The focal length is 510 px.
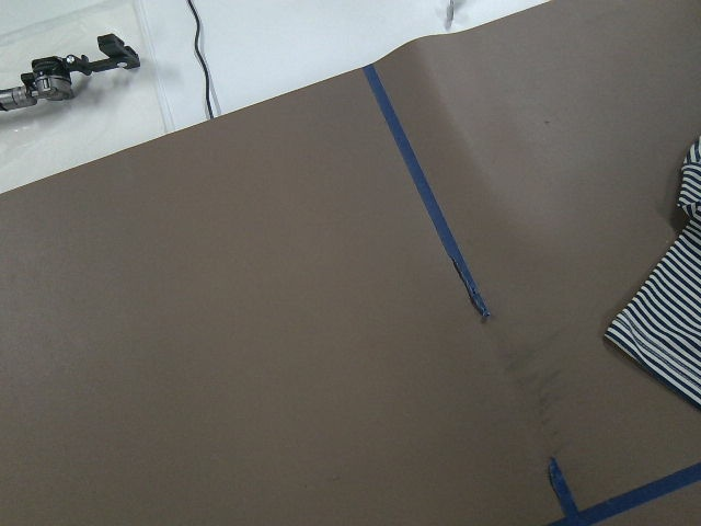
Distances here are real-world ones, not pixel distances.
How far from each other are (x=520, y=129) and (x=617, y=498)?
29.1cm

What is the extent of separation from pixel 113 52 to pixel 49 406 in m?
0.381

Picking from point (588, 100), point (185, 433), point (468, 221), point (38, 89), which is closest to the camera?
point (185, 433)

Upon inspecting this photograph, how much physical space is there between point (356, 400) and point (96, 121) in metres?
0.453

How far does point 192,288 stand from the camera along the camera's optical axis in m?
0.415

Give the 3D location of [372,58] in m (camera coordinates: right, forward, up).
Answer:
(0.025, 0.589, 0.240)

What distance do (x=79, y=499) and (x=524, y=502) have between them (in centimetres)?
31.8

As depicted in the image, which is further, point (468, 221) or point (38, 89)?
point (38, 89)

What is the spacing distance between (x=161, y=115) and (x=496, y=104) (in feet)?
1.224

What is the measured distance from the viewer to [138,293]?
1.370 ft

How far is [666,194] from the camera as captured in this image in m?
0.409

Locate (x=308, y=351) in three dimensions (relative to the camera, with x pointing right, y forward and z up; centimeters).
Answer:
(-3.3, 39.2, -6.5)

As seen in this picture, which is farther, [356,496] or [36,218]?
[36,218]

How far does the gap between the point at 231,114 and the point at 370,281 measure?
0.668ft

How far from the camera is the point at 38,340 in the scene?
0.411m

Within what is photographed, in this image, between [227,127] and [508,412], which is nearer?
[508,412]

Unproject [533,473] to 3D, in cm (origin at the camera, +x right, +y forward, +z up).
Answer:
(12.7, 35.3, -14.4)

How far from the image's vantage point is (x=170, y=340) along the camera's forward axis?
0.403 metres

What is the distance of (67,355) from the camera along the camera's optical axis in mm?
406

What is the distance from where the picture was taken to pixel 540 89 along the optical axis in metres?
0.447

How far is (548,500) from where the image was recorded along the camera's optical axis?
34.7 cm

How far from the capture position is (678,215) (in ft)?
1.322

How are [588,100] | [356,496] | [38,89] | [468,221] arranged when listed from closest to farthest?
[356,496] → [468,221] → [588,100] → [38,89]
